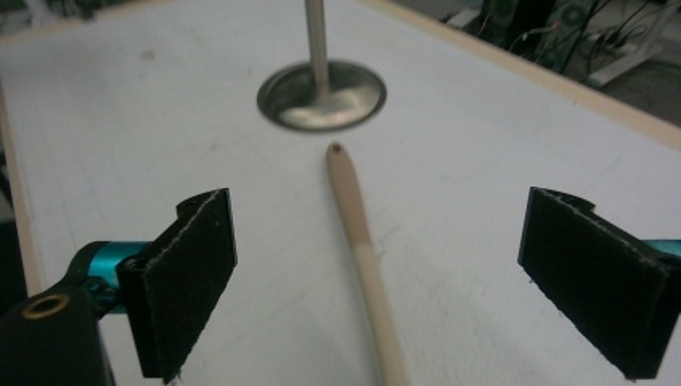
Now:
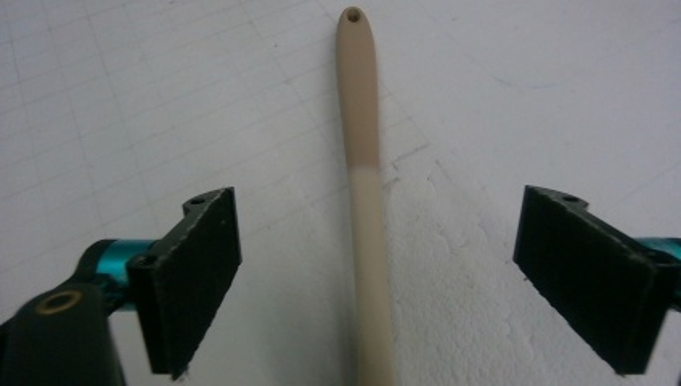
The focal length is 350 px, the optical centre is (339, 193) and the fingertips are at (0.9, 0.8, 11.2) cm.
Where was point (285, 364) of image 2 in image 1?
out of view
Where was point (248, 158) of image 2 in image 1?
[278, 251]
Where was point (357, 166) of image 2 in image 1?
[357, 244]
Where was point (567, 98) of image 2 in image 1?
[486, 183]
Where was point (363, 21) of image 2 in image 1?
[343, 151]
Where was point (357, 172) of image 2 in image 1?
[357, 248]
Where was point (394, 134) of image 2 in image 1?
[376, 222]
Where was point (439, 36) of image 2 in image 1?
[393, 155]
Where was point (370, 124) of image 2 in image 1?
[359, 217]
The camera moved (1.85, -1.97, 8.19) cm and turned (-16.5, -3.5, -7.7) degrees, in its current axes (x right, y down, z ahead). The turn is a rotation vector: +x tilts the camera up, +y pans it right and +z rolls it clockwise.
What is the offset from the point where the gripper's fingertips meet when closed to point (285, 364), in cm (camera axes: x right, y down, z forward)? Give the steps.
Match in image 1: out of view, so can't triangulate
Depth ≈ 14.4 cm
Right of the camera = (x − centre x) × depth ÷ focal length = (285 − 339) × 14.4 ÷ 350 = -2.2 cm
Down from the camera = (y − centre y) × depth ÷ focal length = (364 − 193) × 14.4 ÷ 350 = 7.0 cm
Offset = (right, down, depth) − fingertips = (-2.2, 7.0, 14.4) − (0.9, 0.8, 11.2) = (-3.1, 6.2, 3.2) cm
Is that point where the fingertips would close? no
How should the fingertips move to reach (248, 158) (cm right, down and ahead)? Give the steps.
Match in image 1: (278, 251)
Lens distortion: small
Without the rotation = (278, 251) rotated by (16.5, 3.5, 7.7) degrees = (300, 142)
Disparity in x = 300 − 248 = 52 px
Pixels from centre = 300 − 339 = -39 px
Depth = (focal length × move right − pixels from centre × move ahead) ÷ disparity = (350 × 1.85 − (-39) × 8.19) ÷ 52 = (647.5 − (-319.41)) ÷ 52 = 966.91 ÷ 52 = 18.6 cm
Right of the camera = (x − centre x) × depth ÷ focal length = (248 − 339) × 18.6 ÷ 350 = -4.8 cm
Down from the camera = (y − centre y) × depth ÷ focal length = (158 − 193) × 18.6 ÷ 350 = -1.9 cm
Offset = (right, down, depth) − fingertips = (-4.8, -1.9, 18.6) − (0.9, 0.8, 11.2) = (-5.7, -2.7, 7.4) cm
Is that point where the fingertips would close? no
